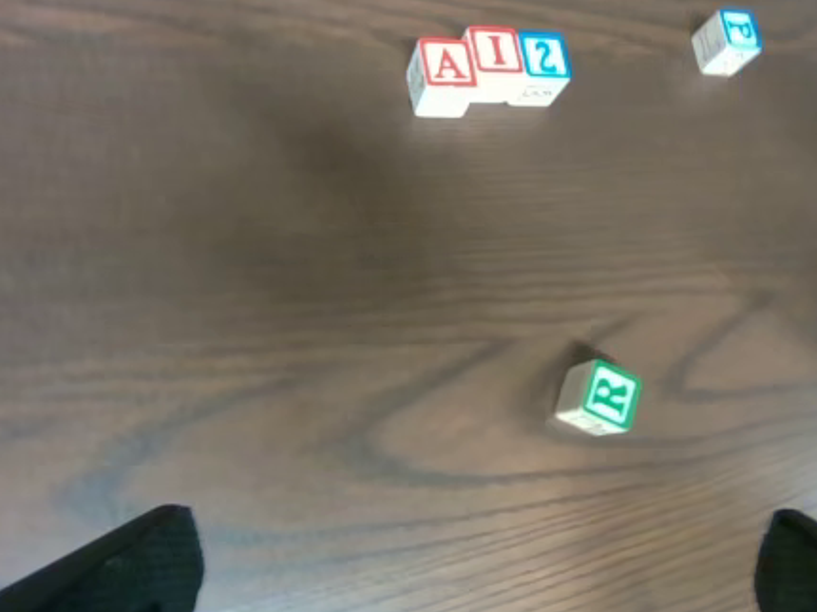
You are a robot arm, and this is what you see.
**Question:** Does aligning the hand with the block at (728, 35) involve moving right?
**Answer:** Yes

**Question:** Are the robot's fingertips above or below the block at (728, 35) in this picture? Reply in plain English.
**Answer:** In the picture, the robot's fingertips are below the block at (728, 35).

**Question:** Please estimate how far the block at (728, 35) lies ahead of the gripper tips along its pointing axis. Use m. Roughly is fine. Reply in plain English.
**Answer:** For the fingertips to be even with the block at (728, 35), the arm must advance 0.38 m.

